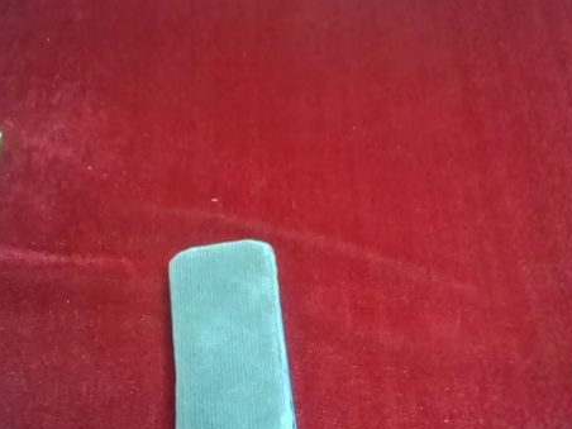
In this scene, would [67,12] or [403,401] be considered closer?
[403,401]

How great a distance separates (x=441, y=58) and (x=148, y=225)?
0.792 feet

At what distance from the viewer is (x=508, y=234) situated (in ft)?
1.514

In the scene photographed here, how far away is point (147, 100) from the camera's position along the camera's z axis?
21.73 inches

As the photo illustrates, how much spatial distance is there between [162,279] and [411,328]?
148mm

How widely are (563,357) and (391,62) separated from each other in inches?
9.77

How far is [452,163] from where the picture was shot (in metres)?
0.499

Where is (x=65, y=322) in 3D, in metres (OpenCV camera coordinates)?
(-0.126, 0.062, 0.445)

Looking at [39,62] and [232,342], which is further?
[39,62]

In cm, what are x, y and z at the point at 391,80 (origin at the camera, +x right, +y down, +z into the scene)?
(7.4, -9.4, 54.9)

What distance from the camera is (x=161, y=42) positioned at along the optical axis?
0.590 meters

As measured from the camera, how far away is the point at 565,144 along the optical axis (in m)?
0.503

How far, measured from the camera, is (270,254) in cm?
43.6

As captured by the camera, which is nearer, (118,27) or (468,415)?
(468,415)

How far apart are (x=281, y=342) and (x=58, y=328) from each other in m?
0.134

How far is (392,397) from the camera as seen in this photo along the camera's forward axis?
0.401 meters

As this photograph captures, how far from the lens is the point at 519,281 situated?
441mm

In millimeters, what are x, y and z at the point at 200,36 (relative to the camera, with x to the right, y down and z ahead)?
(-64, -134, 591)

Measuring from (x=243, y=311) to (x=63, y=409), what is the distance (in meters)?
0.108

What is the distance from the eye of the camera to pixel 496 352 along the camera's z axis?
414 millimetres

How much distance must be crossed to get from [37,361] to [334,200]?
7.83 inches
